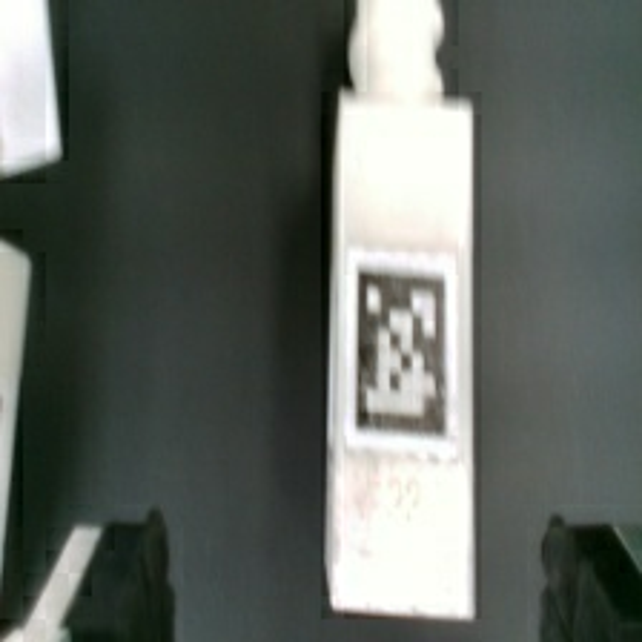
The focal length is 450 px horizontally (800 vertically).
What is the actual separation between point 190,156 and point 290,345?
4.1 centimetres

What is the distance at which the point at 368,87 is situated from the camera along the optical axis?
0.107 metres

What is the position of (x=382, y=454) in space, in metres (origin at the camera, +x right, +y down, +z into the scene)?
(0.012, 0.016, 0.095)

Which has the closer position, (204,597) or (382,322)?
(382,322)

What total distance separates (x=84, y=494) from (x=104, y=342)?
0.92 inches

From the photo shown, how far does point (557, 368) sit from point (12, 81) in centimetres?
15.8

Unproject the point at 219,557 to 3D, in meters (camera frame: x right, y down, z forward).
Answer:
(-0.029, 0.037, 0.123)

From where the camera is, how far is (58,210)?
0.124 m

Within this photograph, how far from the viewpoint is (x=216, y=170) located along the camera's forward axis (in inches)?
4.98

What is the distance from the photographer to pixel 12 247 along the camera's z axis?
0.403 feet

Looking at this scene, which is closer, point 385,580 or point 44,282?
point 385,580

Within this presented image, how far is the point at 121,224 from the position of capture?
12.5 centimetres

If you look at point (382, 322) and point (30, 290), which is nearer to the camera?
point (382, 322)

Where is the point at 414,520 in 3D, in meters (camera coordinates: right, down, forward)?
(0.019, 0.024, 0.095)

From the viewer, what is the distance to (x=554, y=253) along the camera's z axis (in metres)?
0.130

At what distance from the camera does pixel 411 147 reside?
10.0 centimetres

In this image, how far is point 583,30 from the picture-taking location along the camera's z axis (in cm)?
13.4

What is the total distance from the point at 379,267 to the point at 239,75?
0.057 m

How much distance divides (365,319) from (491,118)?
0.201 ft

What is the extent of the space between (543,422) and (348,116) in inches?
3.00

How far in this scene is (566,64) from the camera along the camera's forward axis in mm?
133
